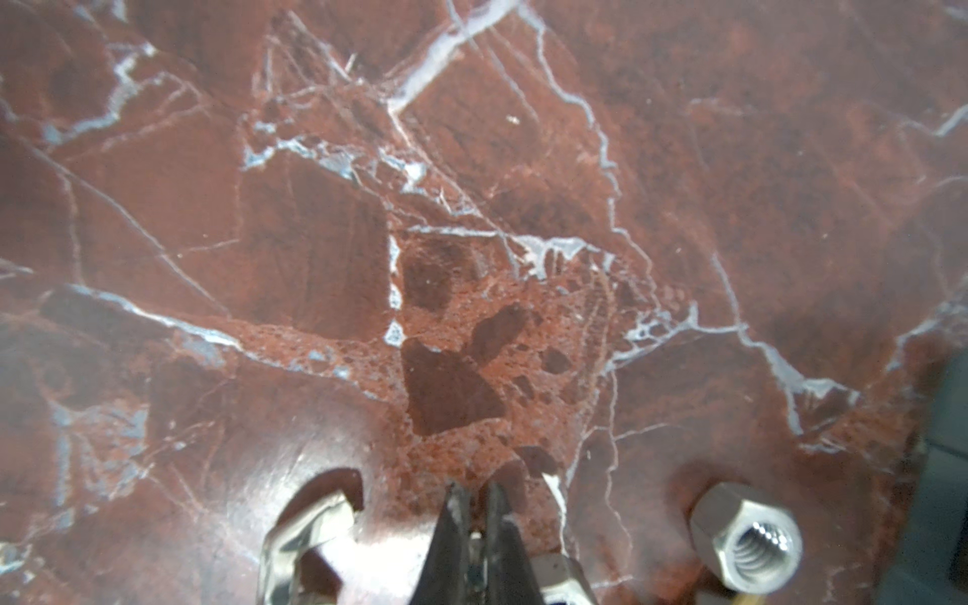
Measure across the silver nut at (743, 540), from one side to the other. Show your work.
Real size ~ 2.4 cm
Edge pixels: (718, 578), (769, 504)
Size in pixels = sqrt((769 - 718)**2 + (578 - 504)**2) = 90 px
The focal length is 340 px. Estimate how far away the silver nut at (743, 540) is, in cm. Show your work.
Distance = focal length * real size / size in pixels = 340 * 2.4 / 90 = 9.1 cm
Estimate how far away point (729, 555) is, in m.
0.093
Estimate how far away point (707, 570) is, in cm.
10.8
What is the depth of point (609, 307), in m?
0.098
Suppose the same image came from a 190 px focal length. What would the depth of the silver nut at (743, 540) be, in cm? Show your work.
Distance = focal length * real size / size in pixels = 190 * 2.4 / 90 = 5.1 cm
